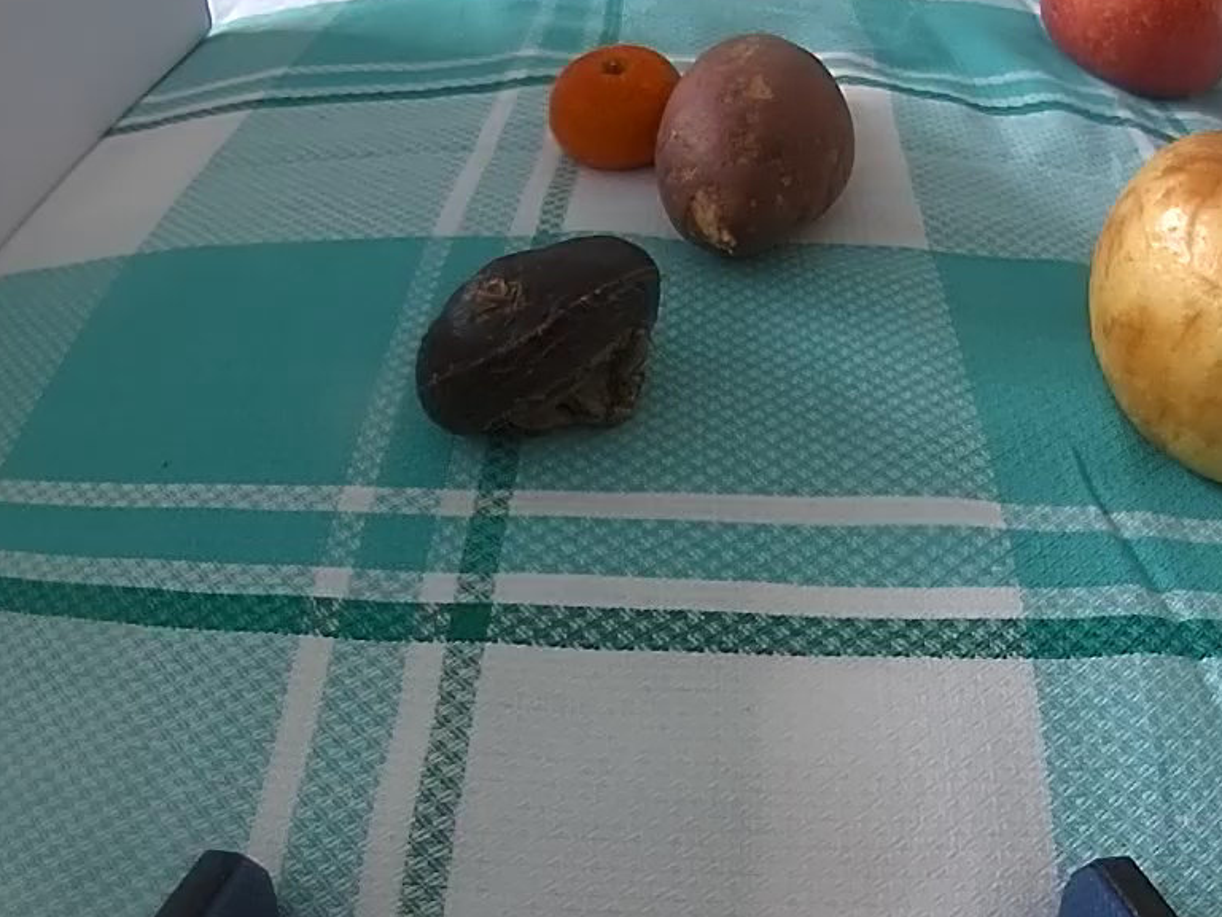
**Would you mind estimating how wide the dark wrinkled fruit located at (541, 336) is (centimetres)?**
~3.5 centimetres

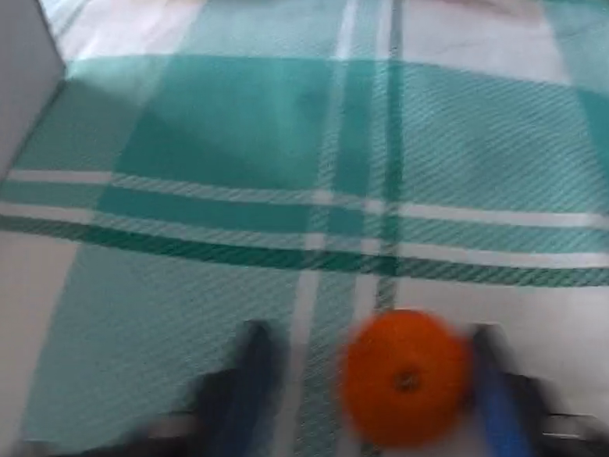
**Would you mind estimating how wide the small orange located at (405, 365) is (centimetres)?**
~3.0 centimetres

